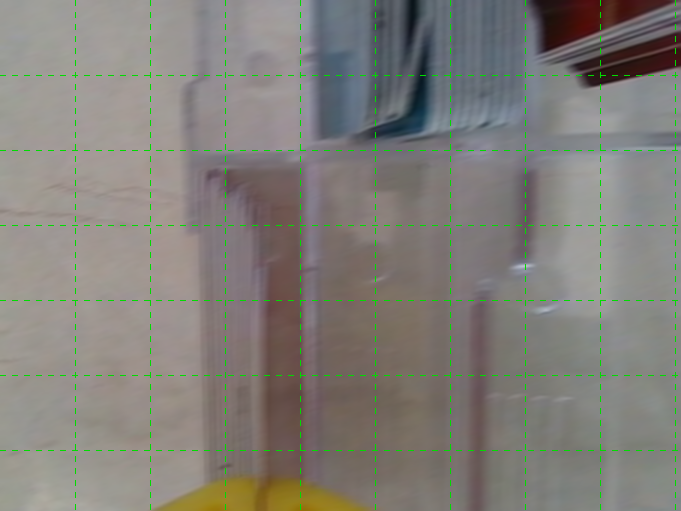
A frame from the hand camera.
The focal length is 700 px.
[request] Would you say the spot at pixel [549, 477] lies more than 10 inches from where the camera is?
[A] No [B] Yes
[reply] [A]
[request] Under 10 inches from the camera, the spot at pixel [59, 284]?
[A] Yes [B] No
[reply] [A]
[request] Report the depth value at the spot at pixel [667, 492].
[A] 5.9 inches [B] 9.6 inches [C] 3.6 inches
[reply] [A]
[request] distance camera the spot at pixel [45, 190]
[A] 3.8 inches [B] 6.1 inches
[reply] [B]
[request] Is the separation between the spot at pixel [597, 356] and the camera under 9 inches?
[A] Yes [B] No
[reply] [A]
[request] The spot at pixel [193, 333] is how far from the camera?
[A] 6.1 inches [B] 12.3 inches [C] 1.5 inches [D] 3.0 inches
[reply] [A]
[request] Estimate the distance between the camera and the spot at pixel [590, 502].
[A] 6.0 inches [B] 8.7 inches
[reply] [A]
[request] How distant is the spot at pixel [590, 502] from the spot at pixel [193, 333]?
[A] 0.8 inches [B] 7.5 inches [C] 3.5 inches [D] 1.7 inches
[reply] [C]
